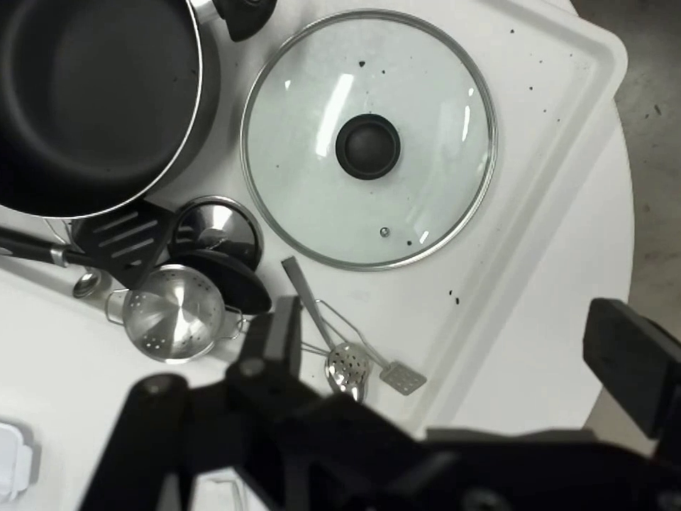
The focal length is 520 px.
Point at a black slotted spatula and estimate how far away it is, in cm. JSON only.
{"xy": [125, 237], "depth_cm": 50.4}
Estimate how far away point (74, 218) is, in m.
0.44
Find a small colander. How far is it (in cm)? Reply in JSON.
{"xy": [173, 313], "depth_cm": 50.3}
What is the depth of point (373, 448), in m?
0.09
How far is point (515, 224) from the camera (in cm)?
51.5
